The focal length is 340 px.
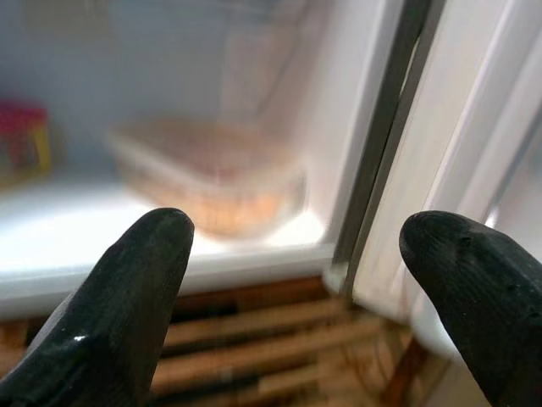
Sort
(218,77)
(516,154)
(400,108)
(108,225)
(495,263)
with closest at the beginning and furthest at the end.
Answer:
1. (495,263)
2. (516,154)
3. (400,108)
4. (108,225)
5. (218,77)

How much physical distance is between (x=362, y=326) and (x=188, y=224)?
9.57 inches

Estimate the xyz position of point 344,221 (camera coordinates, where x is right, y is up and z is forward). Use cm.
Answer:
(6.5, -2.0, 30.7)

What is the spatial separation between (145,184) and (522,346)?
322 mm

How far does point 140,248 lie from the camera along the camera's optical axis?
72mm

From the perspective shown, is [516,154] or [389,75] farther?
[389,75]

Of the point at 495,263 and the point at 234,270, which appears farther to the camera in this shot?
the point at 234,270

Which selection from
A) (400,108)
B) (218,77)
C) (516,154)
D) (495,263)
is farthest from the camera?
(218,77)

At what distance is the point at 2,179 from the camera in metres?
0.308

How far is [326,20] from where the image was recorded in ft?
1.009

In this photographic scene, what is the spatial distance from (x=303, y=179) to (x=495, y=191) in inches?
7.60

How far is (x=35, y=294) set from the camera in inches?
9.46

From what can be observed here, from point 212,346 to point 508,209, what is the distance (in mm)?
220

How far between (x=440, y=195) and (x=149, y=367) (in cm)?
19.0

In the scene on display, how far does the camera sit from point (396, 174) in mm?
240

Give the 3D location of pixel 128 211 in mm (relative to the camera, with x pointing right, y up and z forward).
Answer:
(-135, -11, 322)

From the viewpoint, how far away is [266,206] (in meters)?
0.343

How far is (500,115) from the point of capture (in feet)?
0.565

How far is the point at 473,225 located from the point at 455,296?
1.7 cm

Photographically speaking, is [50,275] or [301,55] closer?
[50,275]

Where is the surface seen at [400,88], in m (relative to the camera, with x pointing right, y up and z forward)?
(0.089, 0.077, 0.238)

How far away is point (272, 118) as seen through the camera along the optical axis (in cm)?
41.5

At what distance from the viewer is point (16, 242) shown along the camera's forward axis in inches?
10.51
